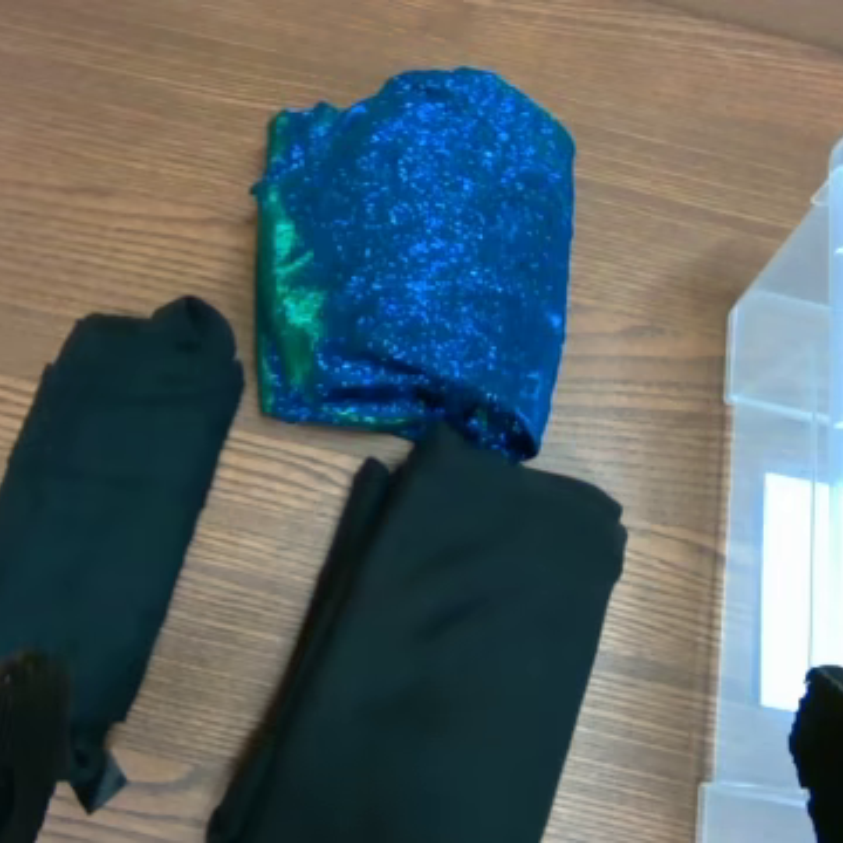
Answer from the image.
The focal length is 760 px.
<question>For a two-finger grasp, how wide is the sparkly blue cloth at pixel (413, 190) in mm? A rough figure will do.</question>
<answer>Approximately 160 mm</answer>
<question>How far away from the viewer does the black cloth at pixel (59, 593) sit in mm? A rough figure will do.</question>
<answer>Approximately 341 mm</answer>
